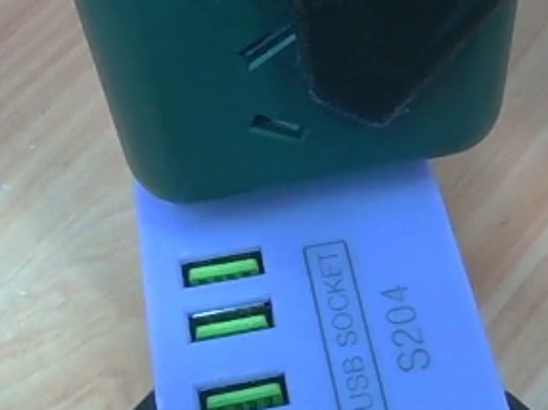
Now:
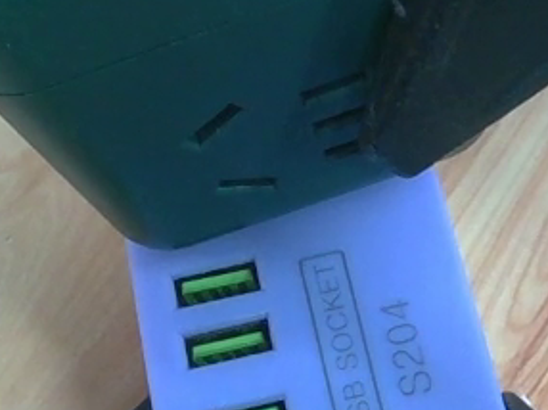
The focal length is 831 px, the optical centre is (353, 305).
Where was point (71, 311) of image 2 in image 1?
hidden
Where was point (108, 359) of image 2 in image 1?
hidden
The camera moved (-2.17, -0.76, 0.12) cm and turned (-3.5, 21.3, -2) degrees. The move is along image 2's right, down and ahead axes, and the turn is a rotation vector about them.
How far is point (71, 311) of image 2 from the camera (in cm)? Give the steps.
Match in image 1: hidden, so can't triangulate
Depth by eye: about 15.3 cm
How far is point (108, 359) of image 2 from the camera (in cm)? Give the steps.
Match in image 1: hidden, so can't triangulate
Depth by eye: about 15.2 cm
